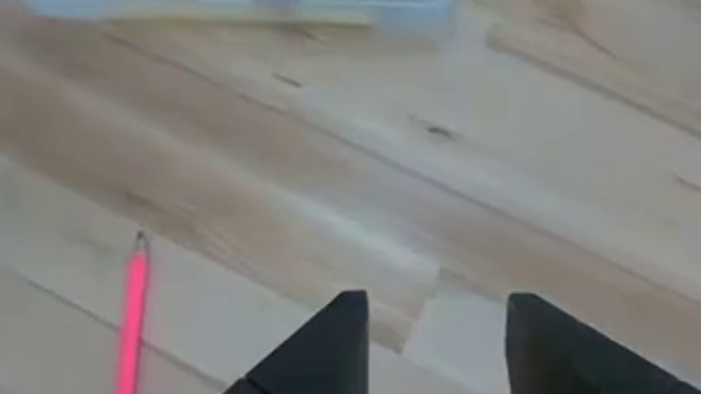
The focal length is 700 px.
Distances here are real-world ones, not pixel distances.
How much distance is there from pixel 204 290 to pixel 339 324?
0.751 ft

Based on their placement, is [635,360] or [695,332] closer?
[635,360]

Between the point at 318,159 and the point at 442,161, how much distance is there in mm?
59

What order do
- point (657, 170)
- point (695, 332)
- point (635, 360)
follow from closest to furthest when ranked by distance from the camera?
point (635, 360) < point (695, 332) < point (657, 170)

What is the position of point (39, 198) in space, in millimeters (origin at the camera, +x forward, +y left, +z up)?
(325, 143, -1)

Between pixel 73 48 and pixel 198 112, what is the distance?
7.3cm

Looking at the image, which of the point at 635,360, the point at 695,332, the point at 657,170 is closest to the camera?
the point at 635,360

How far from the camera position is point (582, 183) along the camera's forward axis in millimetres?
323

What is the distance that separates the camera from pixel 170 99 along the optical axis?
340 mm

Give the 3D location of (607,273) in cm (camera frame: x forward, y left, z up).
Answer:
(30.9, -11.6, -3.4)

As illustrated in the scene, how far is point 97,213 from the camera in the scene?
32.2 cm

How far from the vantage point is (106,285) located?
31.1cm

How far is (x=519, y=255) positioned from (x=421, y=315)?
0.173 ft

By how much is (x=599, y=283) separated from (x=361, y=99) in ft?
0.460

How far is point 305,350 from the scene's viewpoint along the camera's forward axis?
8.3 centimetres

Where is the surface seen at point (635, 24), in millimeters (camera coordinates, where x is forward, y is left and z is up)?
(349, -146, 88)

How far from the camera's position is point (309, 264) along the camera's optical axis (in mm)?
313

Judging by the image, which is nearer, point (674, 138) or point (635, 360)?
point (635, 360)

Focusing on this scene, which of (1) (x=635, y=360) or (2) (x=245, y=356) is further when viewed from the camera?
(2) (x=245, y=356)

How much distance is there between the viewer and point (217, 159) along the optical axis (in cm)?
33.0

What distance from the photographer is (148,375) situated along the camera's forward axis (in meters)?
0.299

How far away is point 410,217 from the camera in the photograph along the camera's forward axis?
12.55 inches

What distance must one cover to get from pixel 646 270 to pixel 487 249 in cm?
7.2
